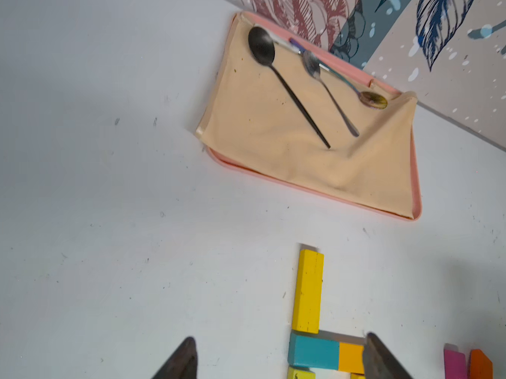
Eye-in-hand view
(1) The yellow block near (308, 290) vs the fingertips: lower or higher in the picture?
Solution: higher
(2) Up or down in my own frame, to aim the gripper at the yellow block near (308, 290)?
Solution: down
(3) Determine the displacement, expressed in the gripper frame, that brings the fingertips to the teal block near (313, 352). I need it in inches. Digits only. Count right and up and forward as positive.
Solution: +1.6, -7.3, +4.8
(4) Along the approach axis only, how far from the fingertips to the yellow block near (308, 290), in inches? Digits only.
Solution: 6.6
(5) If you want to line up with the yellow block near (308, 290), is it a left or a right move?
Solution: right
